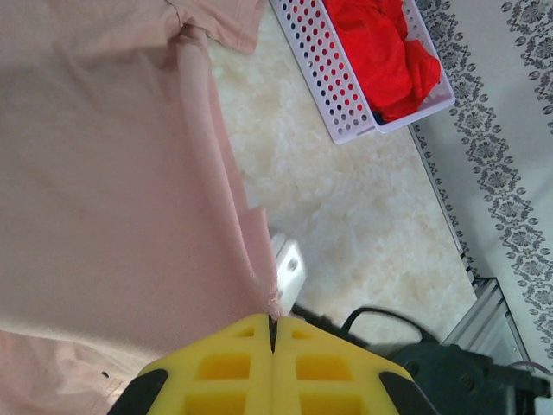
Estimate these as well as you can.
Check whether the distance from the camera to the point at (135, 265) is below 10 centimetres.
no
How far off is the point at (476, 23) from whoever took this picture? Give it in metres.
Close to 0.575 metres.
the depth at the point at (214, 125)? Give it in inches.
15.4 inches, roughly.
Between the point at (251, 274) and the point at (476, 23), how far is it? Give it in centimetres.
About 64.6 centimetres.
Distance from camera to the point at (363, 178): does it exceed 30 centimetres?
yes
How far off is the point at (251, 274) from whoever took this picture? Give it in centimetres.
Roughly 17.3 centimetres.
